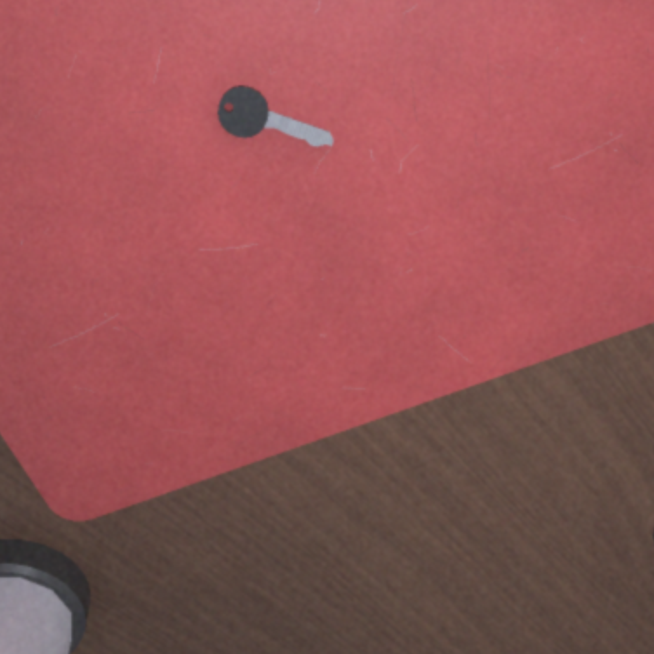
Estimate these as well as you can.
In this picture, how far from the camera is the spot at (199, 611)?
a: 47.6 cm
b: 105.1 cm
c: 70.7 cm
a
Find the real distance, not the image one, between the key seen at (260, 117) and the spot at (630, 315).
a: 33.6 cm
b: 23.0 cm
b
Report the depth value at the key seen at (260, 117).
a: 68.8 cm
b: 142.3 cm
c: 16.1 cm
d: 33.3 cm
d
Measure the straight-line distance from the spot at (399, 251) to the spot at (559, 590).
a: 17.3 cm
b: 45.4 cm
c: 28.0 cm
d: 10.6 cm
c
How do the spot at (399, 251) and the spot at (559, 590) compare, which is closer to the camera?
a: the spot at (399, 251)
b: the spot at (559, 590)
a
